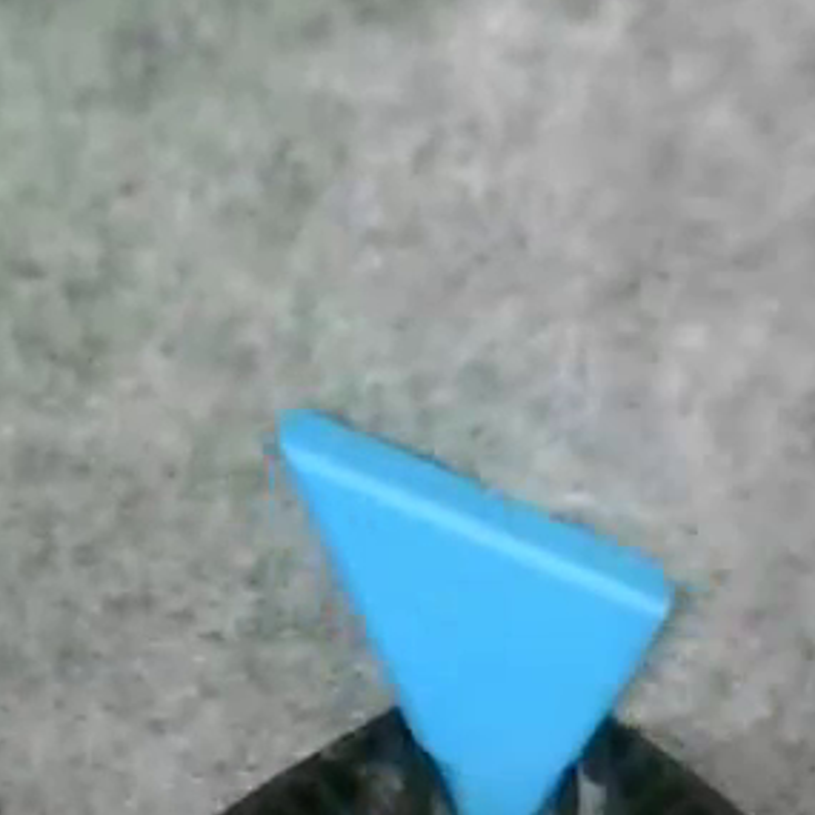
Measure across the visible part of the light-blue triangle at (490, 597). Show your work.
Physical size ≈ 2.3 cm
Edges: (376, 654), (609, 538)
Size in pixels = √((609 - 376)² + (654 - 538)²) = 260 px
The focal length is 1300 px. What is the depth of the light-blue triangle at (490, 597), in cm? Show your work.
Distance from the camera = focal length · physical size / size in pixels = 1300 · 2.3 / 260 = 11.5 cm
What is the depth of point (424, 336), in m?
0.105
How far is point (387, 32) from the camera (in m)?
0.095
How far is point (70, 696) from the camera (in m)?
0.119
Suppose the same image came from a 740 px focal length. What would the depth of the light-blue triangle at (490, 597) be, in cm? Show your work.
Distance from the camera = focal length · physical size / size in pixels = 740 · 2.3 / 260 = 6.5 cm
